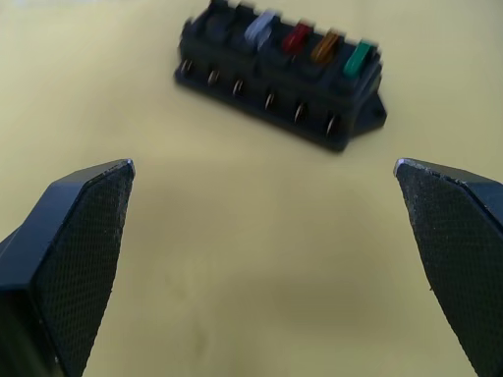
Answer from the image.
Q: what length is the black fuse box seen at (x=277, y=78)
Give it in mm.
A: 104 mm
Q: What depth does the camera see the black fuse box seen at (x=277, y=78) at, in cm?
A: 17.9 cm
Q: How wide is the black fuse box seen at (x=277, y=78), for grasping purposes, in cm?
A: 5.1 cm
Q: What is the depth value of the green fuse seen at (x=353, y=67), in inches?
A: 6.6 in
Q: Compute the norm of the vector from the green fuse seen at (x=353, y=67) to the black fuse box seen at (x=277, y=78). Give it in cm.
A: 3.4 cm
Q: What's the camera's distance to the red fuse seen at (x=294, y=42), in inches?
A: 7.1 in
